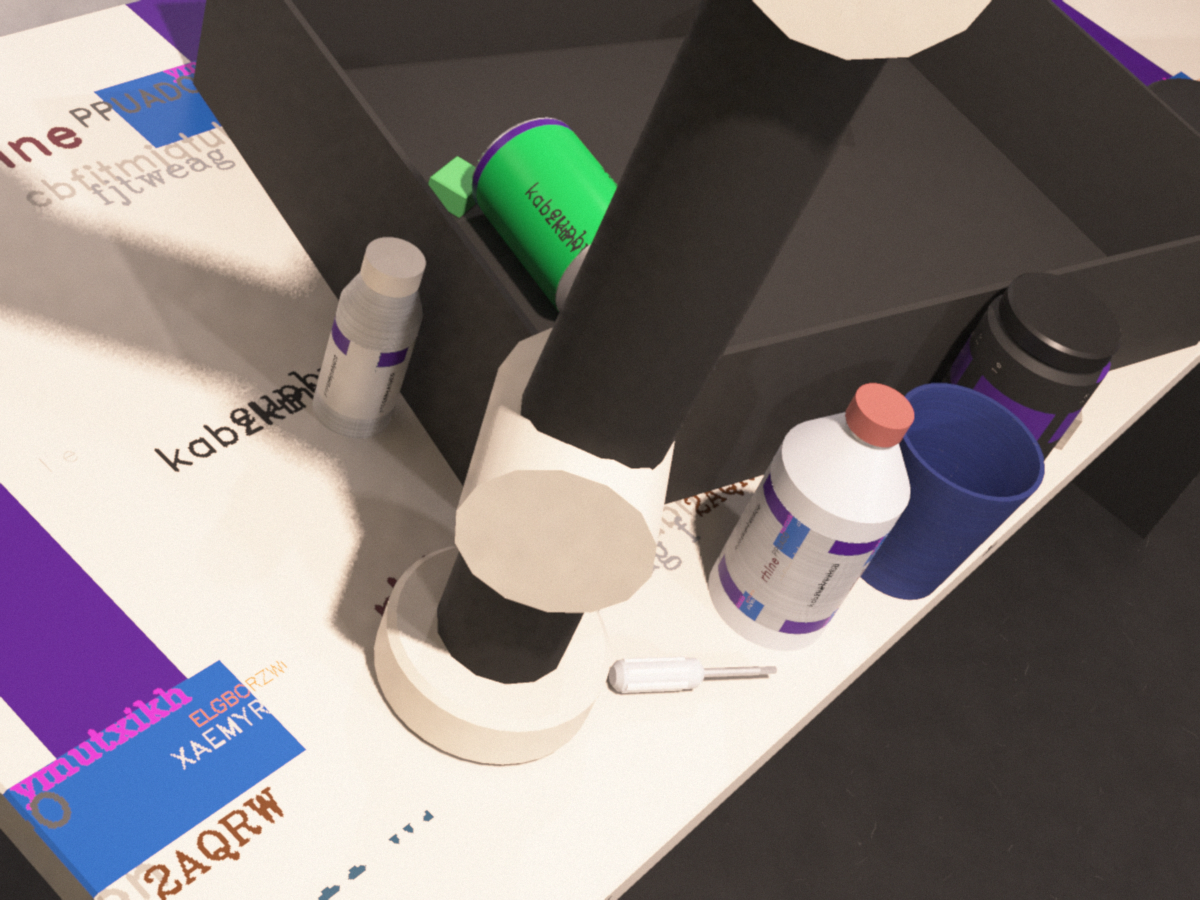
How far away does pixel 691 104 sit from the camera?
0.55m

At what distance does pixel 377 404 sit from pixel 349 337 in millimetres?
46

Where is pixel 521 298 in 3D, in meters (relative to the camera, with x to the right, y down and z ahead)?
(-0.047, -0.091, 1.000)

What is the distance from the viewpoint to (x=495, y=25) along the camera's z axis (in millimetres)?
1152

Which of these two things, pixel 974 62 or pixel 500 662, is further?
pixel 974 62

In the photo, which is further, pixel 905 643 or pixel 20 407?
pixel 905 643

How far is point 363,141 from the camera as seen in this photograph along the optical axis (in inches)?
35.05

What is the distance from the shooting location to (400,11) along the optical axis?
43.08 inches

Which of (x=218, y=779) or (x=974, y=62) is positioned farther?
(x=974, y=62)

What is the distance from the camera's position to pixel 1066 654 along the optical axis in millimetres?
2224

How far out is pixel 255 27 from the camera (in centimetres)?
96.3

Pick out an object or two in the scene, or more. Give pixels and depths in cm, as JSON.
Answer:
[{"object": "block", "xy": [454, 186], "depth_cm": 102.6}]

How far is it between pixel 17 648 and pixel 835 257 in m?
0.61

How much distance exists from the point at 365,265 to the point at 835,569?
277mm

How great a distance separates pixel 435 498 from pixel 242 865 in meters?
0.24

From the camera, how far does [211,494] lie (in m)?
0.83

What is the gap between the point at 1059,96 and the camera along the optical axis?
1.24 m

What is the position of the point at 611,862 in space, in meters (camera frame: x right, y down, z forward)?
(0.005, 0.187, 0.754)
